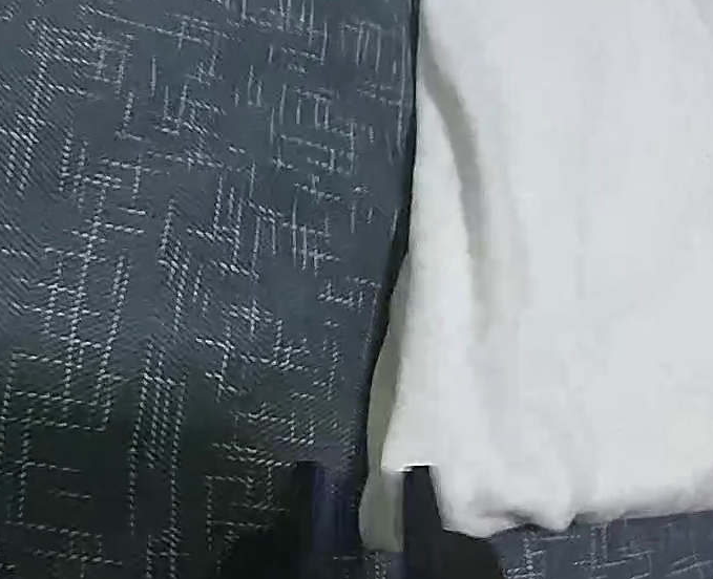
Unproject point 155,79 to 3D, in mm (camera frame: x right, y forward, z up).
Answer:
(-48, 147, 51)

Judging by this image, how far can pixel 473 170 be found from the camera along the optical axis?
0.597ft

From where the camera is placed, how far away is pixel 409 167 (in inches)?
6.89

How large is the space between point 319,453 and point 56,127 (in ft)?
0.307

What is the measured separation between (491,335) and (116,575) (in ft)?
0.352

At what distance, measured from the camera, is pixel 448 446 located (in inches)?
5.93

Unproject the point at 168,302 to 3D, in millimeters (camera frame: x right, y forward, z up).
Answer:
(-40, 135, -3)

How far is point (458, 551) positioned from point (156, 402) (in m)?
0.068

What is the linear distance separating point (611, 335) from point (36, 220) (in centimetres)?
16.0

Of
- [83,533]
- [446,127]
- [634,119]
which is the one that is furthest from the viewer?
[634,119]

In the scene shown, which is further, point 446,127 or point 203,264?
point 446,127

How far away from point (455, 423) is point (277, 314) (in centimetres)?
5.0

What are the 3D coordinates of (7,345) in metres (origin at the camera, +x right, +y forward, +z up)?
(-0.069, 0.117, -0.011)

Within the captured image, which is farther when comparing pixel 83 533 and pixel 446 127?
pixel 446 127

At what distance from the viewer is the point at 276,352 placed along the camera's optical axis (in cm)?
14.3

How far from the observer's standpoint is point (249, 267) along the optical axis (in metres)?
0.146

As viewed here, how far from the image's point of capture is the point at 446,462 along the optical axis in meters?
0.150

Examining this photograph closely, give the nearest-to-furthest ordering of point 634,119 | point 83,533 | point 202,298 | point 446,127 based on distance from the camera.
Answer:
point 83,533, point 202,298, point 446,127, point 634,119

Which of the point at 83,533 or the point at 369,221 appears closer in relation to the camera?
the point at 83,533

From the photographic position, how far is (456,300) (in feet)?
0.542

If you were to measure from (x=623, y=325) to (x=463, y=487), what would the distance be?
80mm

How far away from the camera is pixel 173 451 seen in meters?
0.127

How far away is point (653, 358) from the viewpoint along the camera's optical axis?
0.195 meters
